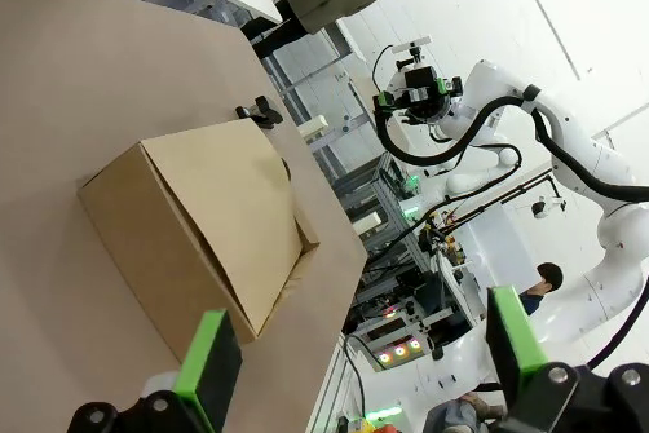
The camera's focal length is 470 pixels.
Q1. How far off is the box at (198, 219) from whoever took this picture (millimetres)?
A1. 357

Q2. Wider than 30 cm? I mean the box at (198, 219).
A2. no

